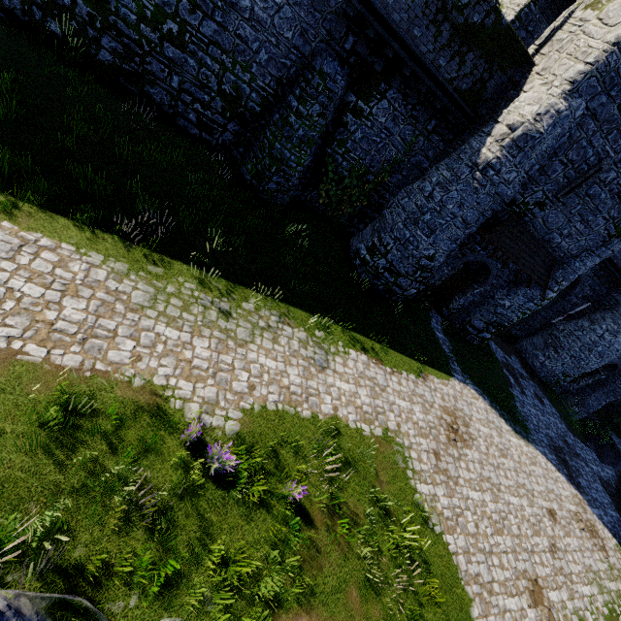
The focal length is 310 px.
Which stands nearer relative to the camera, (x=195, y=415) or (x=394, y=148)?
(x=195, y=415)

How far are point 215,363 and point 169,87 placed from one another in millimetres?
12011

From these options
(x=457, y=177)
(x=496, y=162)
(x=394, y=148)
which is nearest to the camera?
(x=496, y=162)

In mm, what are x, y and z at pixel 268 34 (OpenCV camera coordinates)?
(-1578, -10321, 11609)

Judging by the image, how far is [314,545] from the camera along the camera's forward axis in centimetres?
669

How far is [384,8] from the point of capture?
35.7ft

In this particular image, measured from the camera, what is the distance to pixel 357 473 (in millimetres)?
8445

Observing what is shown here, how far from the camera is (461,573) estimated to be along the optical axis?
8609 mm

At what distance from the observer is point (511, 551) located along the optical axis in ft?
34.1

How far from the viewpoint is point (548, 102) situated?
1108 cm

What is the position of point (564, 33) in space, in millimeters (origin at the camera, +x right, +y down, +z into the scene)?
(9551, -10427, 11688)

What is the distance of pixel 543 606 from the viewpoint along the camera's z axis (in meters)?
9.73

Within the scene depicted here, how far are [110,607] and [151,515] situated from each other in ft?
3.81

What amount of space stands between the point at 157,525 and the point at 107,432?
185 cm

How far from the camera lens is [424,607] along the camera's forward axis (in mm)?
7391

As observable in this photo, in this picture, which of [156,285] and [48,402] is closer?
[48,402]

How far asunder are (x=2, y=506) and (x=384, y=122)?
16755 mm

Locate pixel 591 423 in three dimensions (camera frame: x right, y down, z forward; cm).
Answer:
(2396, 964, 2648)

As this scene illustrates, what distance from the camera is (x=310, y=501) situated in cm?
721

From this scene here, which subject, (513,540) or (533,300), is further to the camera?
(533,300)

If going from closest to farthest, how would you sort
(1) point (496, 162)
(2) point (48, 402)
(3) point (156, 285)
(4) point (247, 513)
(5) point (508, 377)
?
(2) point (48, 402) → (4) point (247, 513) → (3) point (156, 285) → (1) point (496, 162) → (5) point (508, 377)

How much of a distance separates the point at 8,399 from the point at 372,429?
861cm

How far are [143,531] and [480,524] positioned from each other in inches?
409
